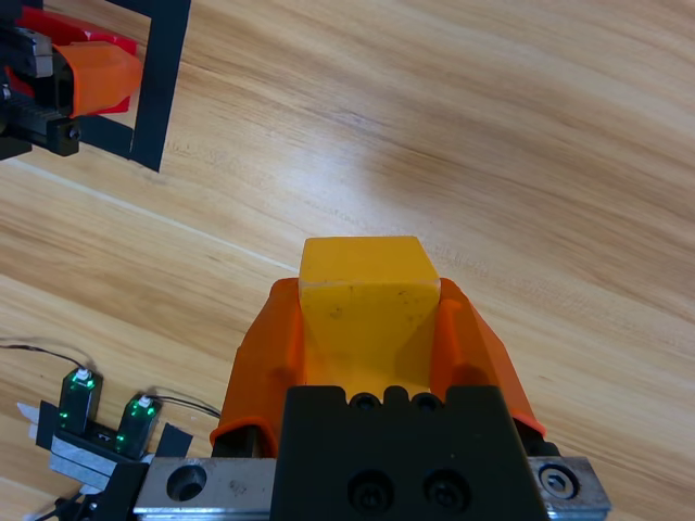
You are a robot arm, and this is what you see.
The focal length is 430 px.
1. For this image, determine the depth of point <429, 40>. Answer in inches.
8.6 in
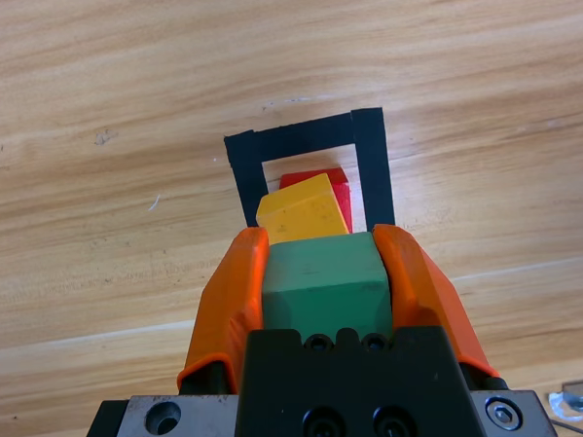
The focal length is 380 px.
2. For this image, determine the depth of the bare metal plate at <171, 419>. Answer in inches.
3.1 in
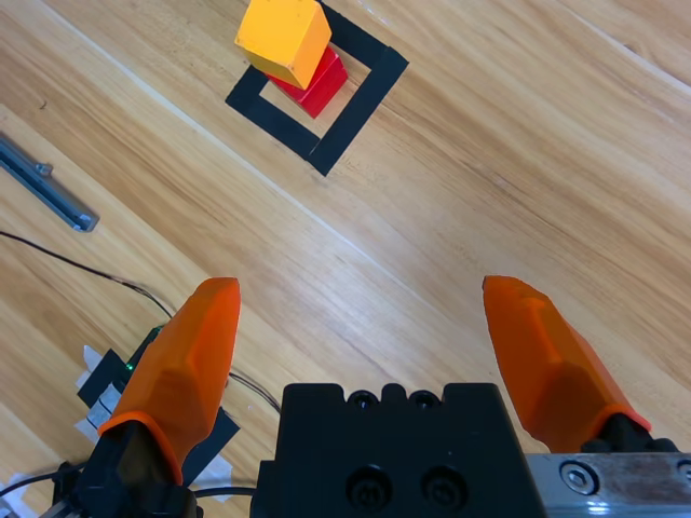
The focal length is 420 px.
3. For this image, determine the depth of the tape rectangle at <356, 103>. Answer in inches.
12.4 in
